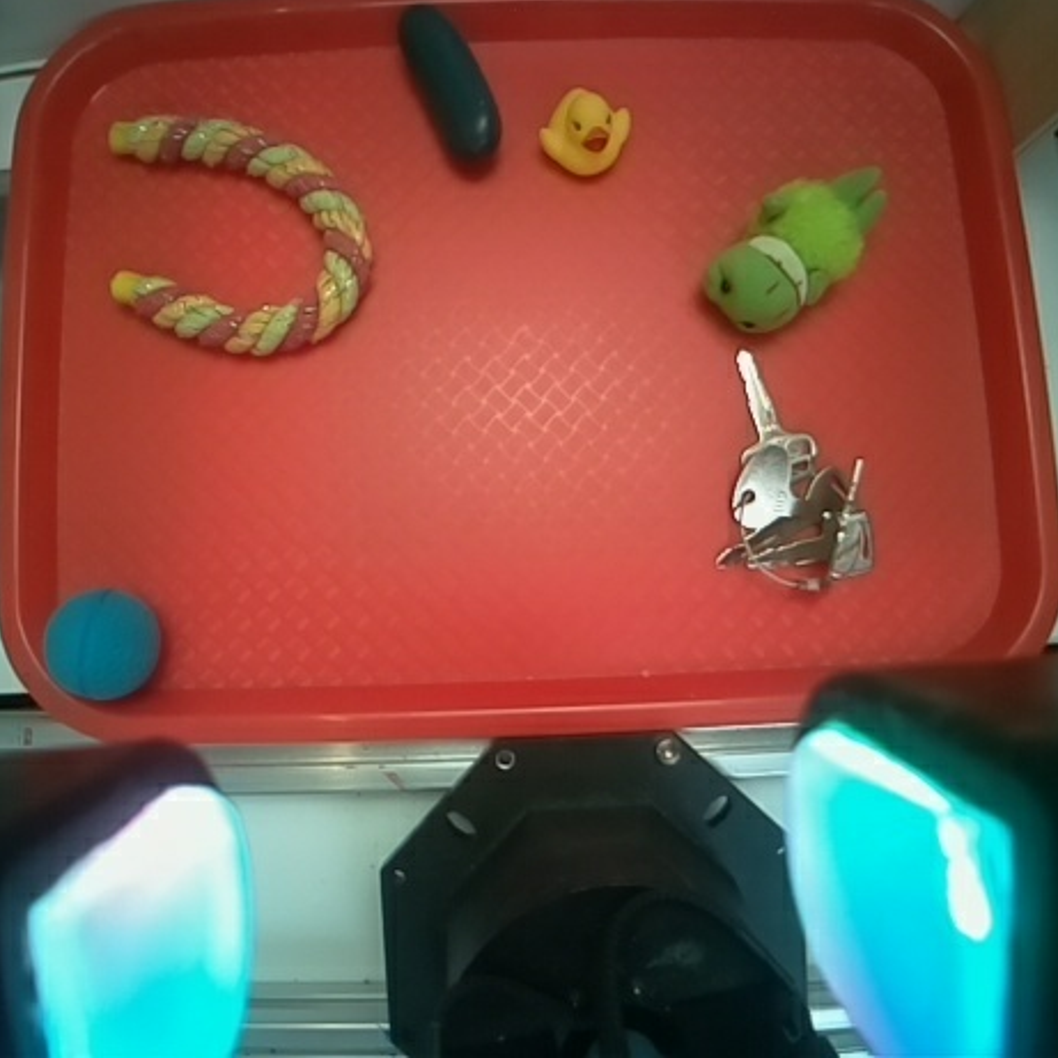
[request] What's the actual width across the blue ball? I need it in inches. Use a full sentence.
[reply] The true width of the blue ball is 1.7in.
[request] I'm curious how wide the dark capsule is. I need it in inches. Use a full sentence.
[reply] For the dark capsule, the width is 1.0in.
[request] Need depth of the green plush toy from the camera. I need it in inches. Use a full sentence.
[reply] The camera is separated from the green plush toy by 10.8in.
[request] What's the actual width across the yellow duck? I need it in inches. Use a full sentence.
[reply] For the yellow duck, the width is 1.2in.
